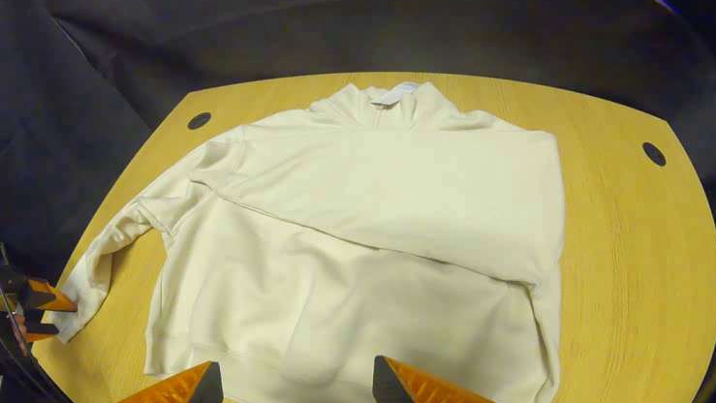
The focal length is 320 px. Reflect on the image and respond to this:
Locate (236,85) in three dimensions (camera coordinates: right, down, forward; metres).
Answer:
(-0.272, -0.322, 0.656)

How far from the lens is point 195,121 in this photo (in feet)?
1.923

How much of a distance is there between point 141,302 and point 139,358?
0.091 meters

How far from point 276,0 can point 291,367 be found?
2.038 feet

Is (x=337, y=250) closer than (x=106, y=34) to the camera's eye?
Yes

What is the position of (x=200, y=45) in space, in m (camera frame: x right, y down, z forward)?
(-0.327, -0.417, 0.554)

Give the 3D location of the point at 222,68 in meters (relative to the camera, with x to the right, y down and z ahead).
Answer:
(-0.296, -0.366, 0.619)

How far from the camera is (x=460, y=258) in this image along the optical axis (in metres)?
0.278

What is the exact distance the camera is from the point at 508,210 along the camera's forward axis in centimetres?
31.3

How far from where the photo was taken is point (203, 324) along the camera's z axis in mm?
266

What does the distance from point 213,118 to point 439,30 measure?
1.566 ft

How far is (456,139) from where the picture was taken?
39.8 centimetres

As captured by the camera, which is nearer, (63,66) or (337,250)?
(337,250)

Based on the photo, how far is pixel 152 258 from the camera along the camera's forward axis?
368mm

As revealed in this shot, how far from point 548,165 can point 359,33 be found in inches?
15.75

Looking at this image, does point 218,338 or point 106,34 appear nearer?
point 218,338

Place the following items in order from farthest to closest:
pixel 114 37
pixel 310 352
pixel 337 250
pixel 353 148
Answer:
1. pixel 114 37
2. pixel 353 148
3. pixel 337 250
4. pixel 310 352

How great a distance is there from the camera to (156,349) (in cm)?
25.5

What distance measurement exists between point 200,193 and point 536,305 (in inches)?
17.37

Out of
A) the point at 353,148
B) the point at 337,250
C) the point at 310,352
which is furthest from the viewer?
the point at 353,148

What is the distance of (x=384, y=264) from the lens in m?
0.287

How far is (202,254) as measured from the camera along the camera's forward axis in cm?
34.0

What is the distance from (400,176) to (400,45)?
12.58 inches
